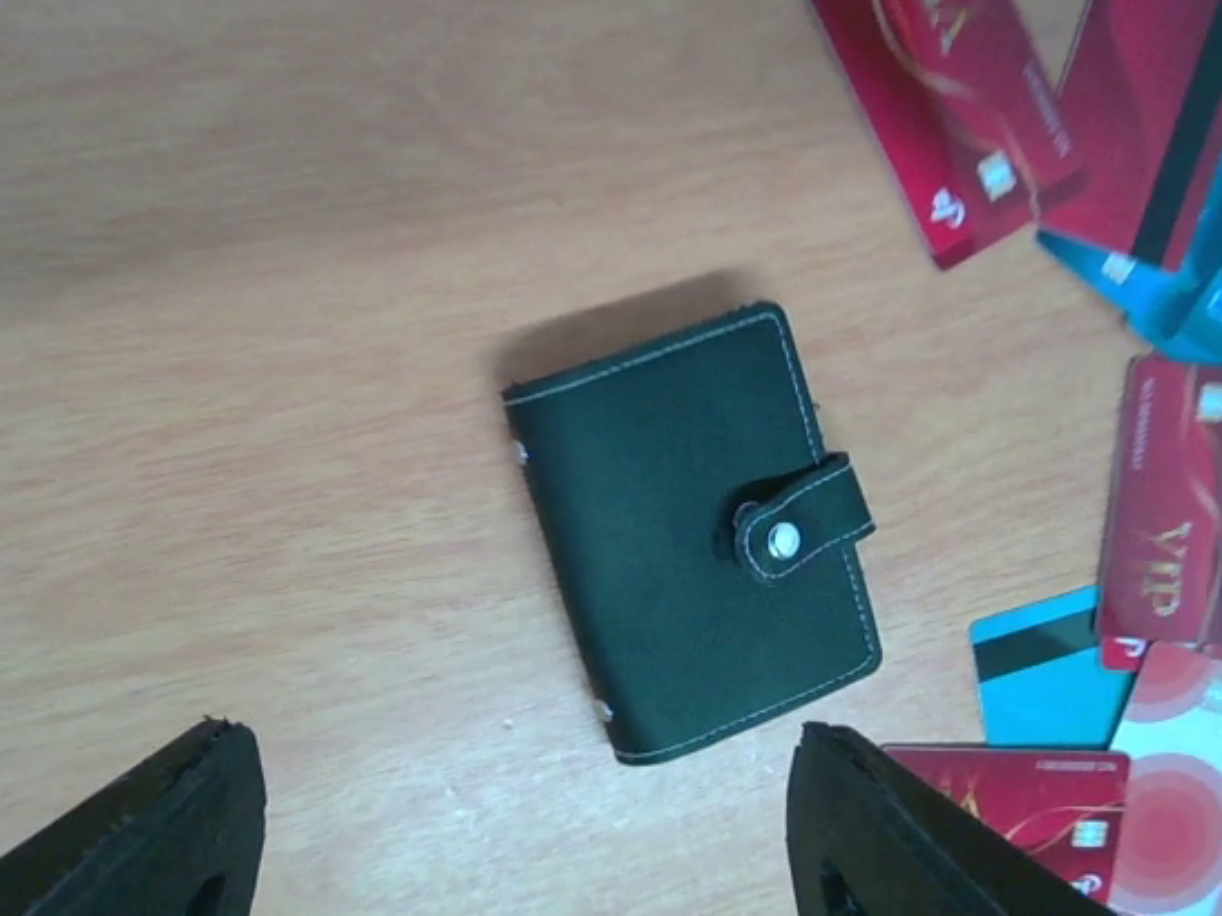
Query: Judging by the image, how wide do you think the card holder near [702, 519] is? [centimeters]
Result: approximately 8.2 cm
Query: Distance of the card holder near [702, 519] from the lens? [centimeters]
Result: approximately 22.2 cm
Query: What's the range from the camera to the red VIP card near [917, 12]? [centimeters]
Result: approximately 23.8 cm
